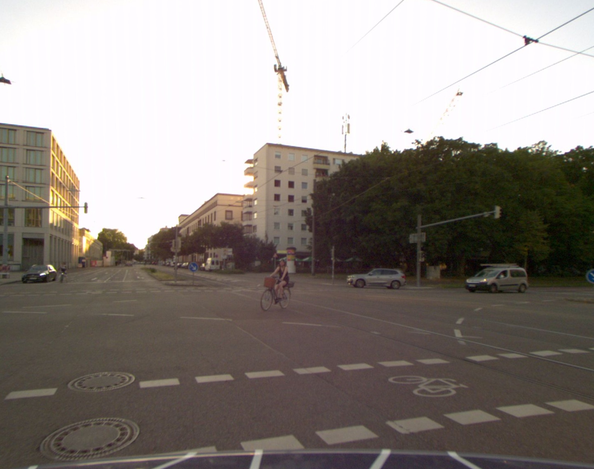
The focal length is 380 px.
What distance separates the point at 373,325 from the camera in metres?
10.8

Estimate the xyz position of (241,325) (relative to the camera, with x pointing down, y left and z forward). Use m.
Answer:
(2.39, 1.53, 9.63)

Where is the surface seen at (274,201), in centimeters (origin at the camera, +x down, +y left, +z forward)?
(-652, 516, 7631)

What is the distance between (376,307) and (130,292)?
479 inches

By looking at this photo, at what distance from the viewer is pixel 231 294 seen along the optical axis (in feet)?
61.7

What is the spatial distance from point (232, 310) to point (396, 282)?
787 inches

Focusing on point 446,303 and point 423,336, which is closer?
point 423,336

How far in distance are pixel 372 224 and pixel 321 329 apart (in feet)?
98.5

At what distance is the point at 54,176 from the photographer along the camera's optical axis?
6030 cm

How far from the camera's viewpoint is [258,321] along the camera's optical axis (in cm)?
1030

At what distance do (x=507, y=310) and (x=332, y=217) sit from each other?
27627 millimetres

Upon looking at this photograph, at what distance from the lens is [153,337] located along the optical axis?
788 cm

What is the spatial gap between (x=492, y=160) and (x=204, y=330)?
4168cm

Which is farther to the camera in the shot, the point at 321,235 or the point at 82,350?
the point at 321,235

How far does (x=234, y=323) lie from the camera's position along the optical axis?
9.99m

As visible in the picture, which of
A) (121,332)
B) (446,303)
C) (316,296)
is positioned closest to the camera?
(121,332)

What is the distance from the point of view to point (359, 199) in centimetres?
4086

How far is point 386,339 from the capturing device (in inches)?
346

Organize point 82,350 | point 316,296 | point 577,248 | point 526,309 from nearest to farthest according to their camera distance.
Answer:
point 82,350 < point 526,309 < point 316,296 < point 577,248

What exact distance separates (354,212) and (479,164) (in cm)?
1307

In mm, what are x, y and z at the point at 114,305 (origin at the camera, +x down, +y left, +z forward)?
(2644, 6847, 13151)

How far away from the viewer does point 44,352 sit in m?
6.28

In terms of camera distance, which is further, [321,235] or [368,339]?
[321,235]
